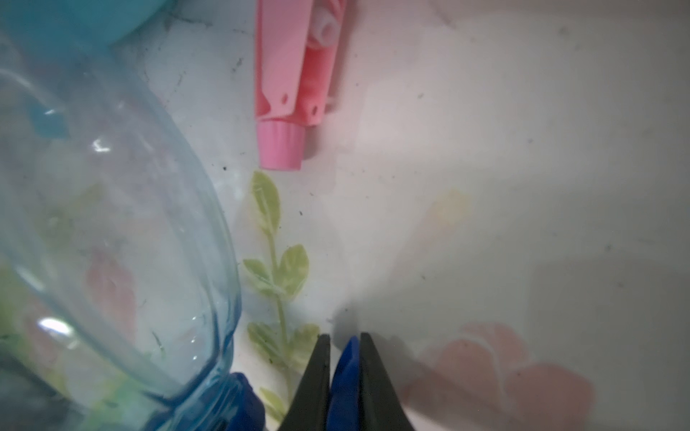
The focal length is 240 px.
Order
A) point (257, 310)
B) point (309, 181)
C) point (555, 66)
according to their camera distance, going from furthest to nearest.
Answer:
1. point (257, 310)
2. point (309, 181)
3. point (555, 66)

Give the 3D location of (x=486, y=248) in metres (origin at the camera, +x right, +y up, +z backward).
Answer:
(0.046, -0.011, -0.076)

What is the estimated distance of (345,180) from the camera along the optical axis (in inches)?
3.46

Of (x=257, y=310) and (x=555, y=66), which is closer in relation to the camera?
(x=555, y=66)

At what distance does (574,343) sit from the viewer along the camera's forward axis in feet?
0.235

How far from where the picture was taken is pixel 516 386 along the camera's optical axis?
0.080 metres

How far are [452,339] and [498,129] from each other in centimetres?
6.6

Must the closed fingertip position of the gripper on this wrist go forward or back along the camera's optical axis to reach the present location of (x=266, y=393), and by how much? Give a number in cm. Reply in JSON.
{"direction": "forward", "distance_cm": 2.8}

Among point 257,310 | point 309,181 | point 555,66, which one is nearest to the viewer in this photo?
point 555,66

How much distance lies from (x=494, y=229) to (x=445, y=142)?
2.9cm

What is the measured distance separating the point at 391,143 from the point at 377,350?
7.4 cm

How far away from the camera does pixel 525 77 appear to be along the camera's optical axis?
6.5 cm

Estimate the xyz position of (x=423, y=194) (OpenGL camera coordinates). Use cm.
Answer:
(2.7, 0.5, -7.9)

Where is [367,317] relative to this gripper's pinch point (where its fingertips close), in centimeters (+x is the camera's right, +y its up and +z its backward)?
(1.0, 1.1, 0.0)

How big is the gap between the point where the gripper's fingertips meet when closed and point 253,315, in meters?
0.049

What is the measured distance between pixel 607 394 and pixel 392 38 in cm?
11.7

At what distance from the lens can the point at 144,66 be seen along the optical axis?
0.113m

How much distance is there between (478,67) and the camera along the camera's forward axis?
0.068 meters

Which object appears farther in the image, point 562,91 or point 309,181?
point 309,181

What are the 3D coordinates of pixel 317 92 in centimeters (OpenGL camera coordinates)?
(-0.7, 3.4, -7.4)

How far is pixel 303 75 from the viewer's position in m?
0.071

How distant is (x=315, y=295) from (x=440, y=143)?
0.073 meters

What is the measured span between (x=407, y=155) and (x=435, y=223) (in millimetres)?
23

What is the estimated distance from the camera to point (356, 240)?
0.091 m

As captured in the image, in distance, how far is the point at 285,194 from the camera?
0.099 metres

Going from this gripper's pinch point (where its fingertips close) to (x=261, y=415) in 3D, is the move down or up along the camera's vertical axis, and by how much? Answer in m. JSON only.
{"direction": "down", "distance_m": 0.022}

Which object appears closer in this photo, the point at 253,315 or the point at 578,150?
the point at 578,150
